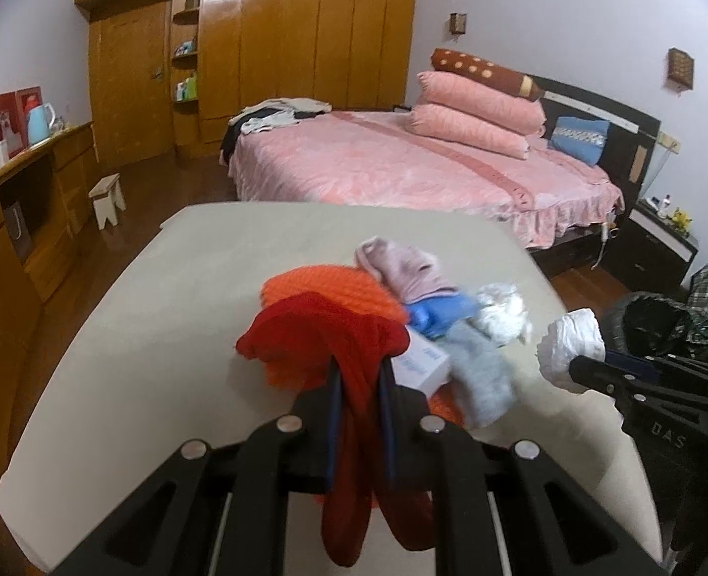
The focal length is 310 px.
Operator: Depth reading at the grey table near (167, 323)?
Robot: 0.277 metres
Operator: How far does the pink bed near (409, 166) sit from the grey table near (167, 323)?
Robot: 0.826 metres
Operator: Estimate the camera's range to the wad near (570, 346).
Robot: 0.162 metres
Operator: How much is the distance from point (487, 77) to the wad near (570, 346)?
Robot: 1.459 metres
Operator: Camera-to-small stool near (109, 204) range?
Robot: 1.449 metres
